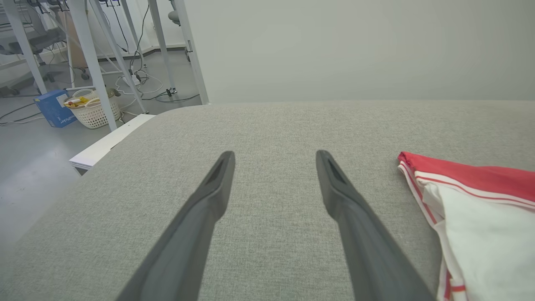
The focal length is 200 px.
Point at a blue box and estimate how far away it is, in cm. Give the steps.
Pixel: (54, 108)
Endpoints: (49, 91), (61, 127)
Span in the image = √((61 − 49)² + (127 − 91)²) = 38 px
Physical span ≈ 23.8 cm
Depth = focal length × physical span ÷ span in the image = 200 × 23.8 ÷ 38 = 125.3 cm
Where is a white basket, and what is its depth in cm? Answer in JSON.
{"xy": [94, 113], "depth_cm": 117.4}
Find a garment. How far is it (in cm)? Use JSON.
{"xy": [481, 209], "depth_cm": 16.9}
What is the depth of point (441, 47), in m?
0.541
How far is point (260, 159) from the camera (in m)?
0.283
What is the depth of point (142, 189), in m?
0.263
